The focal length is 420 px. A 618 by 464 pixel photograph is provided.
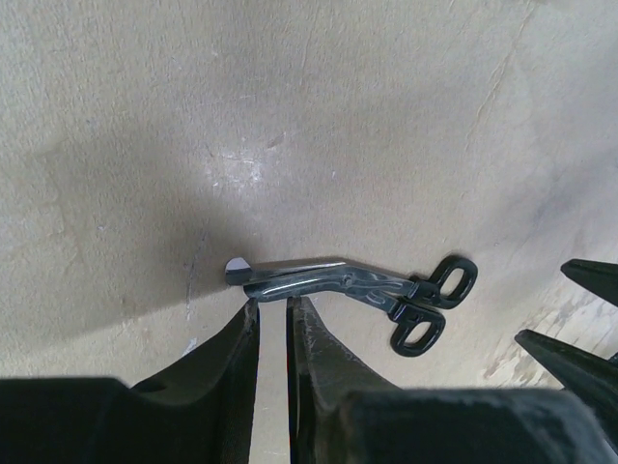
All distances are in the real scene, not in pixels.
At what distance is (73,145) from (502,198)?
197mm

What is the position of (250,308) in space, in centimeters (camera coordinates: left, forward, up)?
(1.9, 13.3, -2.5)

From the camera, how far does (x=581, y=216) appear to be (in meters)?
0.269

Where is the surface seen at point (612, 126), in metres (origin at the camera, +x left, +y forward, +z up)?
(-0.174, 0.239, 0.061)

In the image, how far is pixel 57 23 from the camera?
9.9cm

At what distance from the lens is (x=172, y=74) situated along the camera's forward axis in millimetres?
117

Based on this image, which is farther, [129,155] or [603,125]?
[603,125]

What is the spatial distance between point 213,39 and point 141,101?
27mm

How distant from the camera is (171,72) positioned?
0.116m

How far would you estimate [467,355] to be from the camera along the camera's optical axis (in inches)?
10.91

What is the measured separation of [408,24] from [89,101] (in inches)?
4.24

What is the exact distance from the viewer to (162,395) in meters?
0.067

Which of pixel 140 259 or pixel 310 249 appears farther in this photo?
pixel 310 249

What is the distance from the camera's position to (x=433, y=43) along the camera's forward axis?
154 millimetres

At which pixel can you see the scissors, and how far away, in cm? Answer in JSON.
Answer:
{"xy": [341, 280], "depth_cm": 18.2}

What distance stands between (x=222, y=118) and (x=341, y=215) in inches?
2.51

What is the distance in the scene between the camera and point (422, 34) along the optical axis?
0.494 ft

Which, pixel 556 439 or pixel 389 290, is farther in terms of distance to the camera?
pixel 389 290
